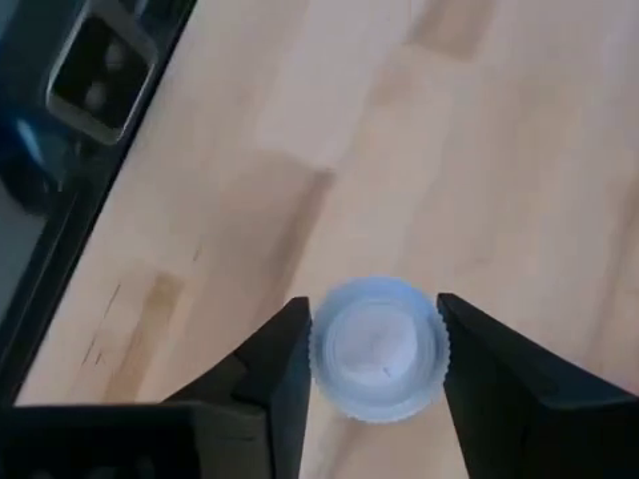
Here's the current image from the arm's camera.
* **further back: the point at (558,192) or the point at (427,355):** The point at (558,192).
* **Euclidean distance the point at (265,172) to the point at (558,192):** 5.1 inches.
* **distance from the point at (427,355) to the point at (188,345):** 5.1 inches.
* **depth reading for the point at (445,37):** 7.7 inches.
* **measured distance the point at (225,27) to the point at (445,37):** 4.0 inches.
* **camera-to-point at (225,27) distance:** 8.0 inches.
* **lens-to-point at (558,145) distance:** 7.3 inches.
